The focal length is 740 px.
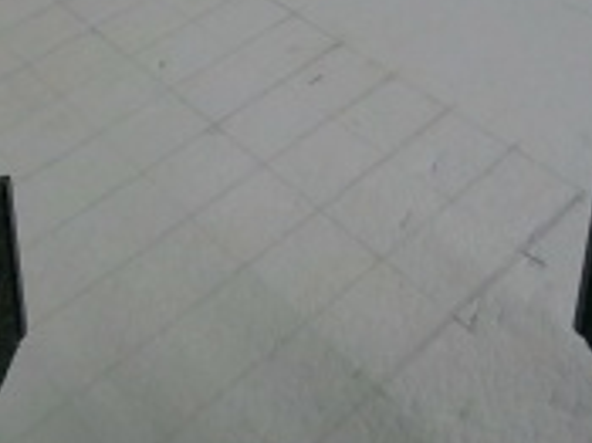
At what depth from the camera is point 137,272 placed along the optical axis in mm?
165

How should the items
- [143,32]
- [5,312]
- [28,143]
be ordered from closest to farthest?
[5,312] → [28,143] → [143,32]

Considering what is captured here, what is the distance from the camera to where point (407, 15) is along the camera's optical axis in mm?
221

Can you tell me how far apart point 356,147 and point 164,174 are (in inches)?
1.93

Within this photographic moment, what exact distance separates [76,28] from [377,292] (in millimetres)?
127

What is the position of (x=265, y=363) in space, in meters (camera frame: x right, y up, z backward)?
(-0.007, -0.029, -0.151)

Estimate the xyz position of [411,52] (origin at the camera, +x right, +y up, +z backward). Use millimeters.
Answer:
(32, 48, -210)

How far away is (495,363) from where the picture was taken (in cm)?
15.2

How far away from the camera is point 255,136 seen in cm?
19.0

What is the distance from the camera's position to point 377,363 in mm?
152

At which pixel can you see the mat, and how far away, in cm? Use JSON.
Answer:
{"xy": [353, 38], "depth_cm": 21.5}

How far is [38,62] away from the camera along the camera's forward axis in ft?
0.687

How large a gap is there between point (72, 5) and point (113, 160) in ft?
0.237

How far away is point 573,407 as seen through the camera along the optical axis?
0.147 m

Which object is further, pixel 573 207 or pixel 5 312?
pixel 573 207

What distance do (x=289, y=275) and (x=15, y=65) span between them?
0.109 metres

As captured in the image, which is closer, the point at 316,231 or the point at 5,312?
the point at 5,312

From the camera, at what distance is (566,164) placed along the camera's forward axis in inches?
7.27
